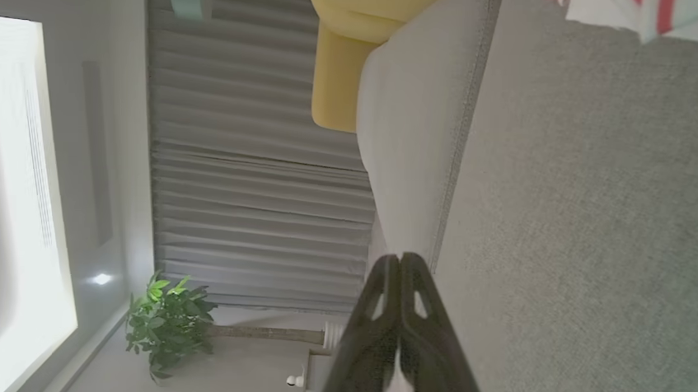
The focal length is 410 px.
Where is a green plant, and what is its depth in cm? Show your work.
Position in the image: (169, 319)
Endpoints: (164, 377), (175, 282)
Size in the image = √((175 - 164)² + (377 - 282)²) = 96 px
Physical size ≈ 75.4 cm
Depth = focal length · physical size / size in the image = 410 · 75.4 / 96 = 322.0 cm
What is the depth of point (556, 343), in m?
0.197
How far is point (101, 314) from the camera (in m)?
3.564
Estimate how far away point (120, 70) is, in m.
3.132
